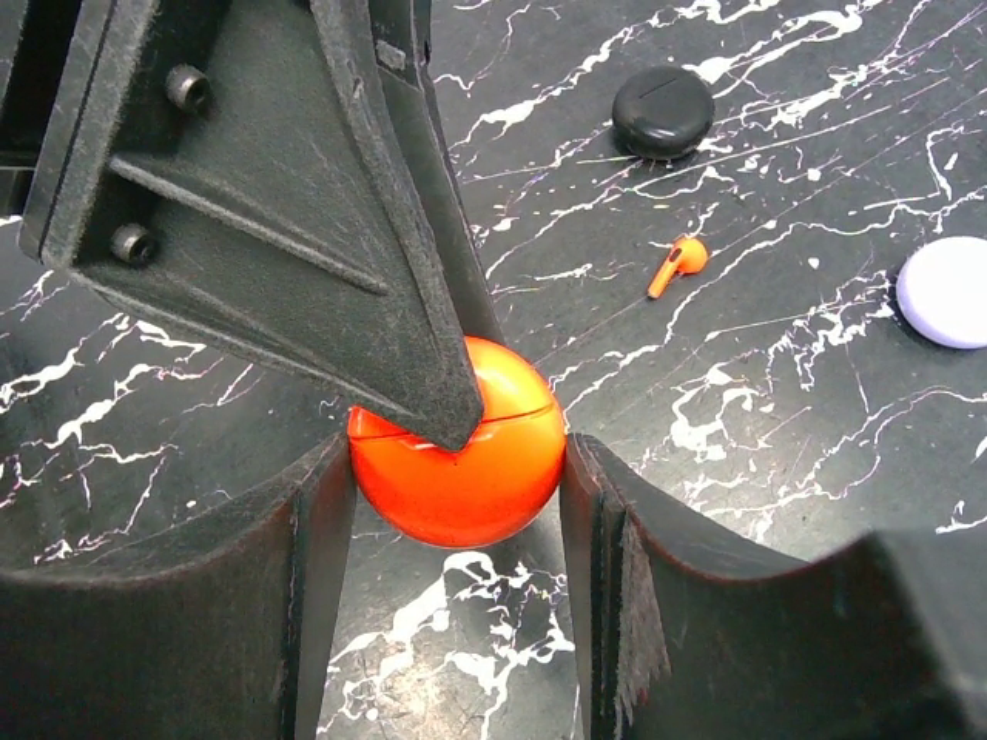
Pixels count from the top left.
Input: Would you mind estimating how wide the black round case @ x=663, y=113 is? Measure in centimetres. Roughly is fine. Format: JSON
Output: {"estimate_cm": 5}
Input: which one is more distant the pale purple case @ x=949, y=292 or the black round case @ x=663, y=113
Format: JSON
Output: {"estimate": "black round case"}
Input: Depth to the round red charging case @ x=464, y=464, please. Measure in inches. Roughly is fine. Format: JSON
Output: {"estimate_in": 5}
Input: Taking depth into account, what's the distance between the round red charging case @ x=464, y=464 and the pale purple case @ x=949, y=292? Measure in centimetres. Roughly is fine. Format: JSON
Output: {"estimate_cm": 24}
